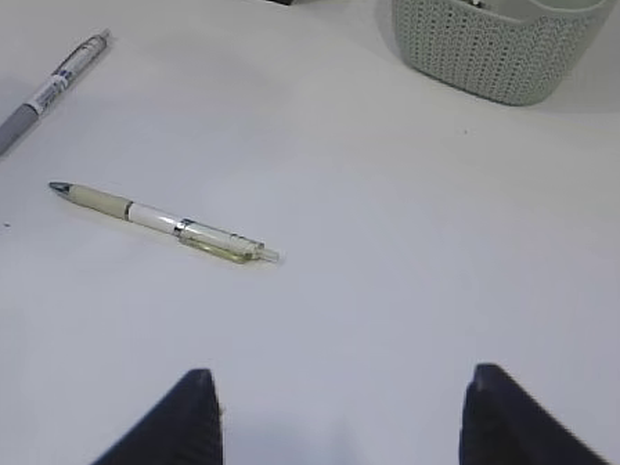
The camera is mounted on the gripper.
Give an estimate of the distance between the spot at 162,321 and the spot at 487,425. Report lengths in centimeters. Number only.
29.8
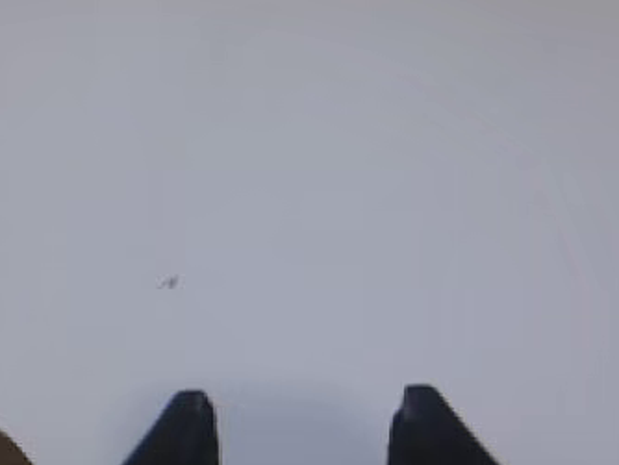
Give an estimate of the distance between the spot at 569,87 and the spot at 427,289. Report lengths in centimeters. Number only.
12.3
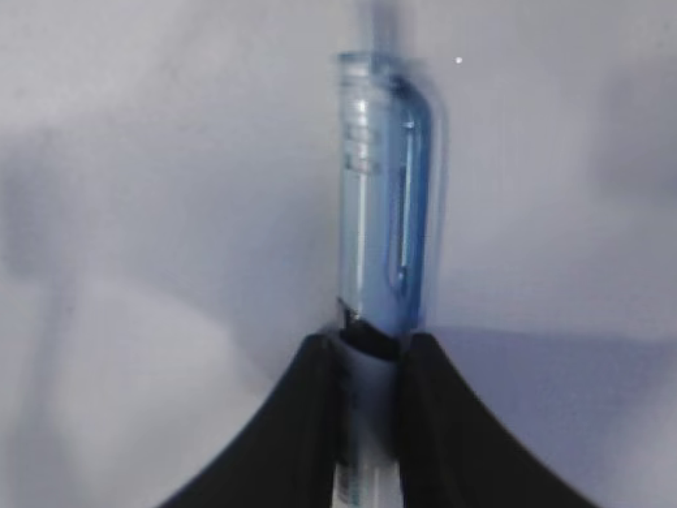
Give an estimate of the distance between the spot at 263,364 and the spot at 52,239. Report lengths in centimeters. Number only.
4.8
